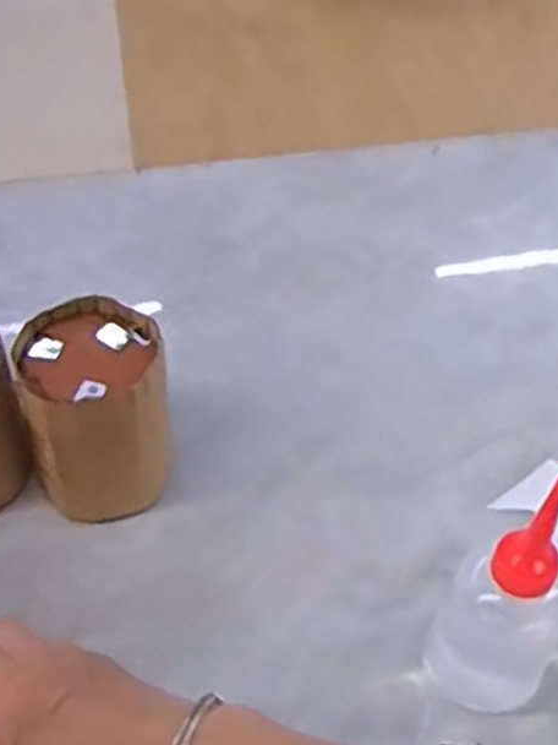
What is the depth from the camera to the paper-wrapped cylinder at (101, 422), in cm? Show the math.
Edges: (90, 295), (90, 522)
True size across the line of sight ≈ 13.8 cm
Apparent size = 522 - 295 = 227 px
Focal length ≈ 960 px
Distance from the camera = focal length * true size / apparent size = 960 * 13.8 / 227 = 58.4 cm
